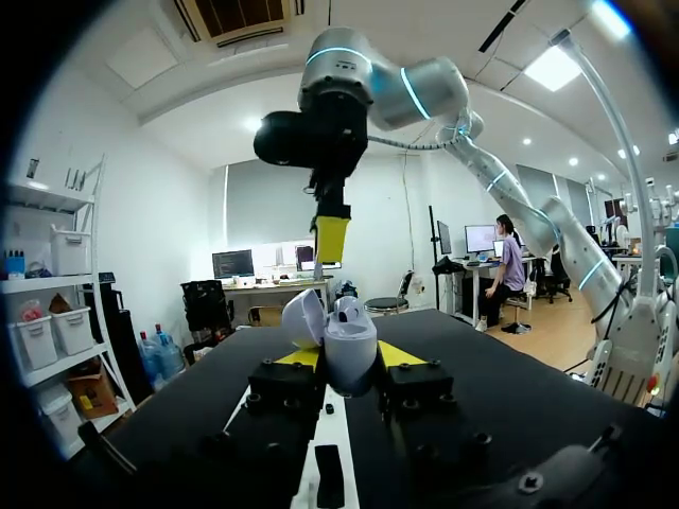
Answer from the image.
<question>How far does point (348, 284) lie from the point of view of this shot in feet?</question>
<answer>9 feet.</answer>
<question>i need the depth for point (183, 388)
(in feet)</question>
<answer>1 foot.</answer>
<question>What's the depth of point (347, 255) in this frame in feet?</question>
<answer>10 feet.</answer>
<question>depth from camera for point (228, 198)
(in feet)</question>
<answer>9 feet.</answer>
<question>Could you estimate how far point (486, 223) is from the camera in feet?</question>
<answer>10 feet.</answer>
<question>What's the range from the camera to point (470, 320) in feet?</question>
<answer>8 feet.</answer>
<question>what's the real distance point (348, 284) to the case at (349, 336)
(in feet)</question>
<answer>8 feet.</answer>
